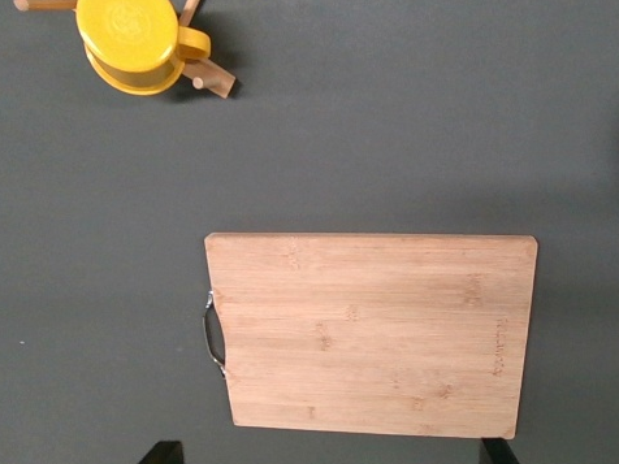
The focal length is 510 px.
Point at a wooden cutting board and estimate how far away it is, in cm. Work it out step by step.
Position in the image: (356, 333)
Edges: (223, 331), (525, 337)
Span in pixels = √((525 − 223)² + (337 − 331)²) = 302 px
Actual span ≈ 32.3 cm
Depth = focal length × actual span ÷ span in pixels = 510 × 32.3 ÷ 302 = 54.5 cm
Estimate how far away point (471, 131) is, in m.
0.46
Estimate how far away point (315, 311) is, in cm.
53.3
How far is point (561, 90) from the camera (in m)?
0.44
